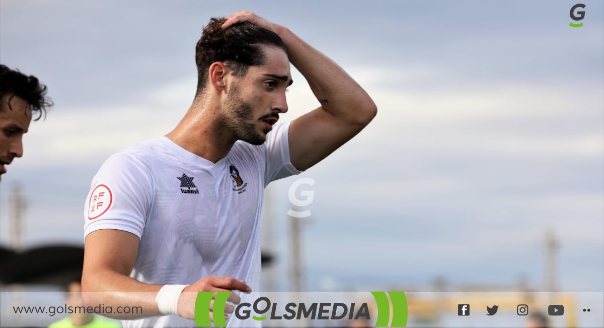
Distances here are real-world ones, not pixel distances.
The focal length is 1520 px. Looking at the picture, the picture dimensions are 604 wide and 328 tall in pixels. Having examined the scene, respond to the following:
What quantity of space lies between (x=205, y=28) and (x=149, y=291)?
2.82 metres

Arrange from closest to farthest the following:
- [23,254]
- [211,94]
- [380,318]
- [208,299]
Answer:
[208,299] < [380,318] < [211,94] < [23,254]

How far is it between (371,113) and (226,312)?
146 inches

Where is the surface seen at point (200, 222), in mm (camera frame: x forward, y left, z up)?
(8273, 553, -321)

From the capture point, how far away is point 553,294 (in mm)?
11094

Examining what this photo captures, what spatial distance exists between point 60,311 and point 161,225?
1807 mm

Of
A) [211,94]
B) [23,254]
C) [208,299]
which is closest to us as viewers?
[208,299]

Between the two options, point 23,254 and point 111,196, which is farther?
point 23,254

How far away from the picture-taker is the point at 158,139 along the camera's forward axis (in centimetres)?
870

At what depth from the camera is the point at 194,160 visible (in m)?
8.57

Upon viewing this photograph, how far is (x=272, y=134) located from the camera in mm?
9859

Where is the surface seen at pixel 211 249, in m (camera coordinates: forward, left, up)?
(8.32, 0.50, -0.47)

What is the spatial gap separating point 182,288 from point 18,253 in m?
18.9

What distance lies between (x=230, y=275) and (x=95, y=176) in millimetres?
994

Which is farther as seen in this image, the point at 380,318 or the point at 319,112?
the point at 319,112

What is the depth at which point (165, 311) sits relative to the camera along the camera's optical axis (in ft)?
21.5

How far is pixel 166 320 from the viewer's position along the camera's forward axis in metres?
8.17

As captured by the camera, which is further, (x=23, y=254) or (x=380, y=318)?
(x=23, y=254)

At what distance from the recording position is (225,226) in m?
8.45

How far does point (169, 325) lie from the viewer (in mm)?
8172

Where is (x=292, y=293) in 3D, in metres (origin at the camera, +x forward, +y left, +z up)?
(10.55, 0.06, -0.90)

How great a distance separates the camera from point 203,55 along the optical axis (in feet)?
29.6

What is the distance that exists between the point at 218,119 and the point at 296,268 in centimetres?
6436
